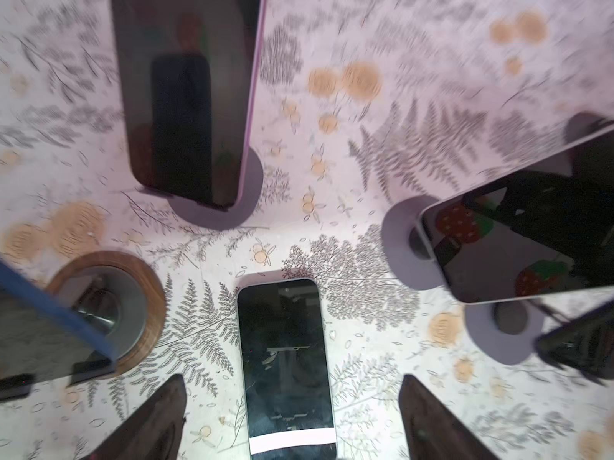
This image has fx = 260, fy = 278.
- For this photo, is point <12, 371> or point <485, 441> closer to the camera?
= point <12, 371>
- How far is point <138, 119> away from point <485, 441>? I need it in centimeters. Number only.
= 36.3
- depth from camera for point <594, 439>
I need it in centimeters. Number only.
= 25.5
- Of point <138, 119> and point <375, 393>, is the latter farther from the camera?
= Yes
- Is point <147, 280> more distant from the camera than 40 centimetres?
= No
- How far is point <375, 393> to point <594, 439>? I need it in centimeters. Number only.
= 22.4
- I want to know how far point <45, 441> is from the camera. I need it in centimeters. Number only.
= 18.0
